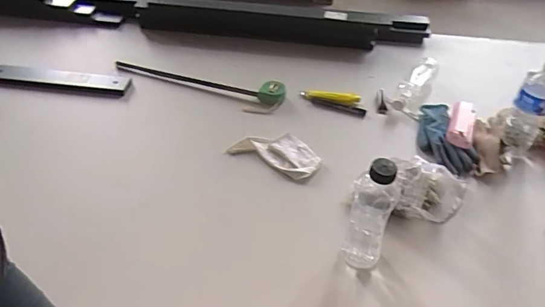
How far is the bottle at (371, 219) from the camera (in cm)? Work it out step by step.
Edge pixels: (383, 157), (361, 269)
Physical size ≈ 18.6 cm
Size in the image = sqrt((383 - 361)^2 + (269 - 157)^2) = 114 px
Focal length ≈ 450 px
Depth = focal length * physical size / size in the image = 450 * 18.6 / 114 = 73.4 cm
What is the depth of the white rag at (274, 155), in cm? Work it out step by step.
Edge pixels: (240, 139), (317, 169)
Physical size ≈ 18.4 cm
Size in the image = sqrt((317 - 240)^2 + (169 - 139)^2) = 83 px
Depth = focal length * physical size / size in the image = 450 * 18.4 / 83 = 99.8 cm
